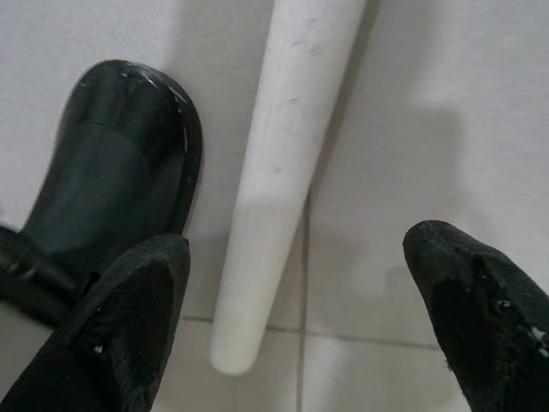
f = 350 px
**Which of pixel <223, 131> and pixel <418, 226> is at the front, depth-wise?**
Pixel <418, 226> is nearer.

**Which of pixel <426, 283> and pixel <94, 48> is at the front, depth-wise?**
Pixel <426, 283> is nearer.

**Which of pixel <64, 118> and pixel <447, 244> is at the front, depth-wise?**
Pixel <447, 244> is nearer.

**Pixel <447, 244> and pixel <64, 118>: distance (cm)?**
Just about 22cm.

**Give the depth of pixel <503, 318> relative to the camera. Report lengths in cm.**
Maybe 6cm.

**How far off is pixel <94, 48> from pixel <418, 226> (cm)?**
I'd say 22cm.

